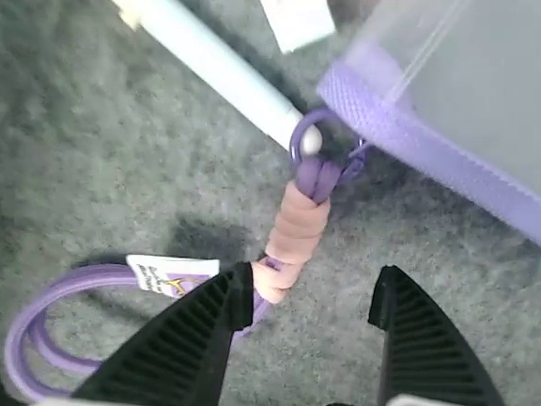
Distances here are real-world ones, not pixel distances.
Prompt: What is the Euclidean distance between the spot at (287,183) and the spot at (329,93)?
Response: Somewhere around 0.032 metres.

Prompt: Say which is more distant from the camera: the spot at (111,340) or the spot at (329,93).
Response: Probably the spot at (111,340).

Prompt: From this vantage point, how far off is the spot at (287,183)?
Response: About 0.142 metres.

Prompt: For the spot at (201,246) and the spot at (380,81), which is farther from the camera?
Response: Looks like the spot at (201,246).

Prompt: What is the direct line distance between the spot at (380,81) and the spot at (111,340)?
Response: Around 0.142 metres.

